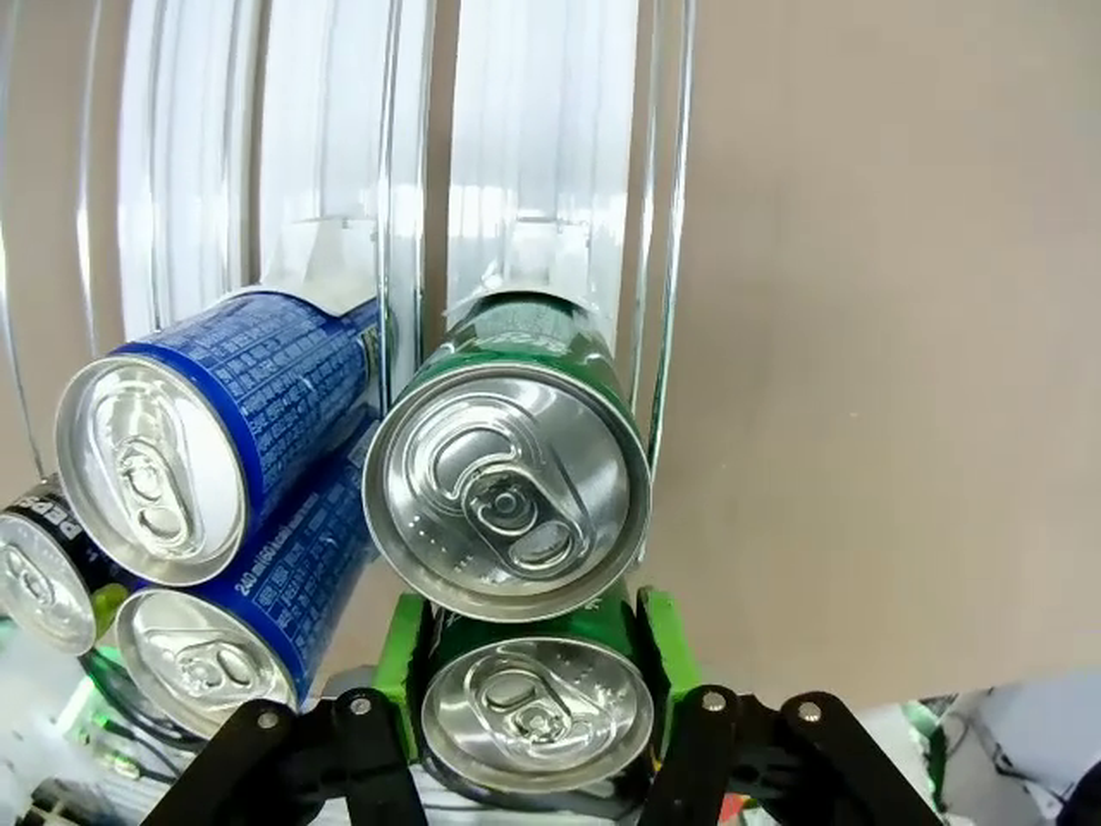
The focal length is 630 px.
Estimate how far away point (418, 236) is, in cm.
22.1
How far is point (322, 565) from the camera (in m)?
0.157
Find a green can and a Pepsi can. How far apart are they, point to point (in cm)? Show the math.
Green can: at (506, 474), depth ≈ 10.8 cm
Pepsi can: at (190, 431), depth ≈ 10.7 cm
Gap across the image ≈ 6.2 cm
Depth gap = 10.8 - 10.7 = 0.1 cm
Straight-line distance = √(gap across the image² + depth gap²) = √(6.2² + 0.1²) = 6.2 cm
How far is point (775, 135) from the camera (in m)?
0.213
